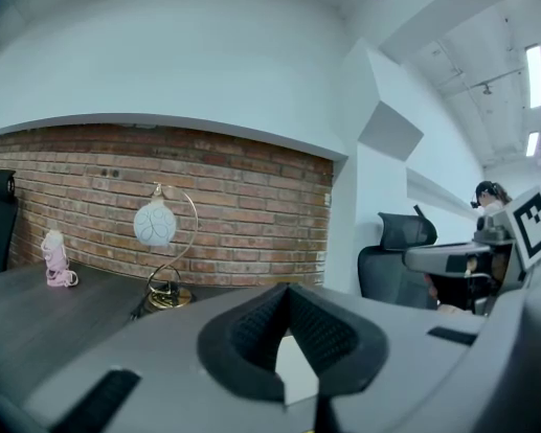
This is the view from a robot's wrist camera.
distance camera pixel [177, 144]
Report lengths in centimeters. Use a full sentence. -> In this image, the depth of pixel [177, 144] is roughly 61.6 cm.
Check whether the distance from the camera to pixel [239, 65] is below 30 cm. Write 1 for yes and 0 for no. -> 0
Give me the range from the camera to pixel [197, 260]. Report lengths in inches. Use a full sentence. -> Seen from the camera, pixel [197, 260] lies at a depth of 25.6 in.
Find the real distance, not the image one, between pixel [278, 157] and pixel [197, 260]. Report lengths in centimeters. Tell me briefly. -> The distance separating pixel [278, 157] and pixel [197, 260] is roughly 59.9 cm.
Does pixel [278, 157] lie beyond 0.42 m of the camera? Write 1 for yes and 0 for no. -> 1
